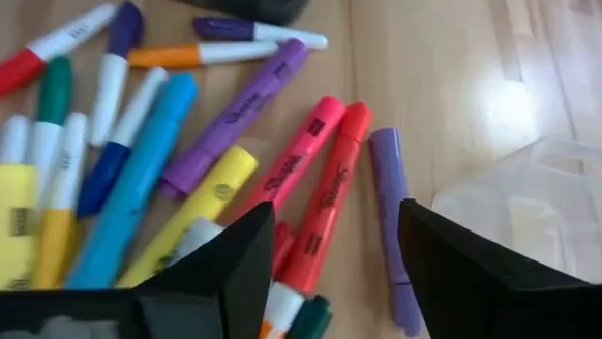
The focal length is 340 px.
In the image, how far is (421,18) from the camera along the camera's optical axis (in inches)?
10.68

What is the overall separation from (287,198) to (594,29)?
1.264ft

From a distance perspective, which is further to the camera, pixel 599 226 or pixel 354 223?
pixel 599 226

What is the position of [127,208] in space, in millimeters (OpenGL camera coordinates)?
(-82, -18, -161)

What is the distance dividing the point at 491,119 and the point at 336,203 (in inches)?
6.35

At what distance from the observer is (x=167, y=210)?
0.179 metres

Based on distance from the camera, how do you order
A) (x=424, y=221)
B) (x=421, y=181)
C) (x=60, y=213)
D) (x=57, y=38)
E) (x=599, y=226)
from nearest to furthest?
1. (x=424, y=221)
2. (x=60, y=213)
3. (x=57, y=38)
4. (x=421, y=181)
5. (x=599, y=226)

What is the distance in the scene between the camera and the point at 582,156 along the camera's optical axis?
0.281 m

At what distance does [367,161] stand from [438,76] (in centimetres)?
10.0

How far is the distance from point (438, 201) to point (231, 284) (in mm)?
198

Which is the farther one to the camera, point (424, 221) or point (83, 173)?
point (83, 173)

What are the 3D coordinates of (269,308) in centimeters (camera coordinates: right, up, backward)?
(-1.5, -6.8, -16.7)

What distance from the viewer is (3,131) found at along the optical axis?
0.532 feet

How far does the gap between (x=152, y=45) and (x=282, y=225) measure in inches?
5.20

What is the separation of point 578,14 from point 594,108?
0.368 ft

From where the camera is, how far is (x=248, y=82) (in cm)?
19.8

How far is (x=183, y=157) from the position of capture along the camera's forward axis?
0.575ft

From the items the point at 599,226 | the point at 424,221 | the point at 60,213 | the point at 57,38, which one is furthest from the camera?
the point at 599,226

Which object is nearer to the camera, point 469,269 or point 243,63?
point 469,269

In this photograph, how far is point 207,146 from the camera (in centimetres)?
17.9

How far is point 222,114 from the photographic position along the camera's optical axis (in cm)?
18.7

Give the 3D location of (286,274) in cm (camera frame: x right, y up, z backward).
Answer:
(-0.8, -5.5, -17.8)

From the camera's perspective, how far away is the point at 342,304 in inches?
7.58
